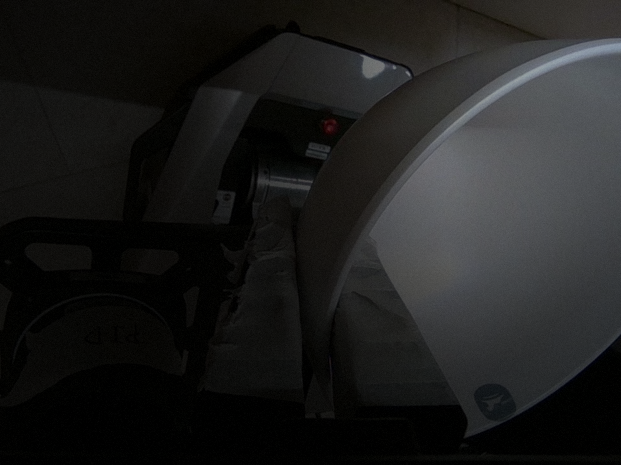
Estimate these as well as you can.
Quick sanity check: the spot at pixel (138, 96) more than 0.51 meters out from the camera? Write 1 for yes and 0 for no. 1
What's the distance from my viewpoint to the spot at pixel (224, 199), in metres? 0.712 meters
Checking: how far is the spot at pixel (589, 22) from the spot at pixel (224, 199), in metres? 0.747 meters
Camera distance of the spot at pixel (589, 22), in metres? 0.827 meters
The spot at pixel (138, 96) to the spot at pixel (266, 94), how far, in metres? 0.309 meters
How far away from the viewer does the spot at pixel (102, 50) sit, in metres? 0.723 meters
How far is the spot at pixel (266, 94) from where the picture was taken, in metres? 0.627 meters
